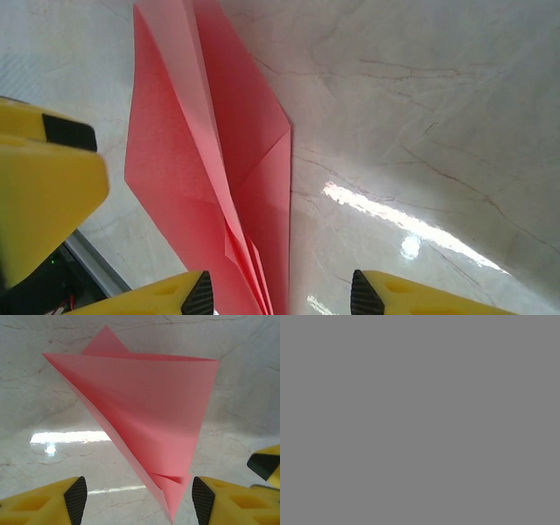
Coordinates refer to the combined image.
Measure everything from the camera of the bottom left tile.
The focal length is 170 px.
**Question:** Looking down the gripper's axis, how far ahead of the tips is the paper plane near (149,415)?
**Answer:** 0.057 metres

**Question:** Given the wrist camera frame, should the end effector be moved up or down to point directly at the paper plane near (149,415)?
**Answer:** up

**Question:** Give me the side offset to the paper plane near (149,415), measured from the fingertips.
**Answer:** right by 0.008 metres

